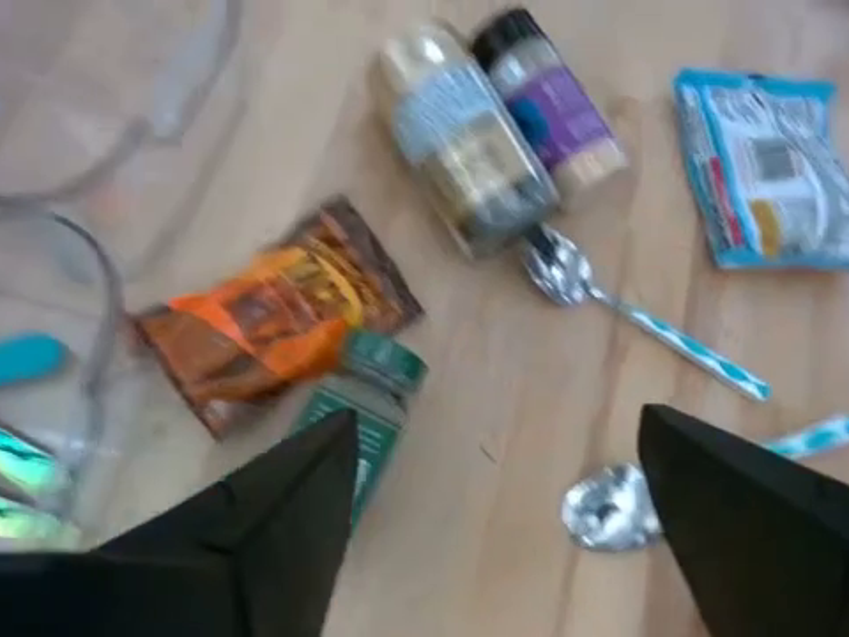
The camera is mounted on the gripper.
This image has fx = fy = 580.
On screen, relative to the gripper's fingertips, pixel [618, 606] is lower.
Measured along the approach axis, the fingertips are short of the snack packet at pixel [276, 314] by 15.5 cm.
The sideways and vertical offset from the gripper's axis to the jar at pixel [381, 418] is 3.6 cm left and 6.6 cm down.
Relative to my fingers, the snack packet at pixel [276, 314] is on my left.
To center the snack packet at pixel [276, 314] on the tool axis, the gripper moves 8.7 cm left and 3.1 cm down.
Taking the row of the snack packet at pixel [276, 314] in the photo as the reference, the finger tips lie below it.
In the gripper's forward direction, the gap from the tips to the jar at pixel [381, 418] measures 12.0 cm.
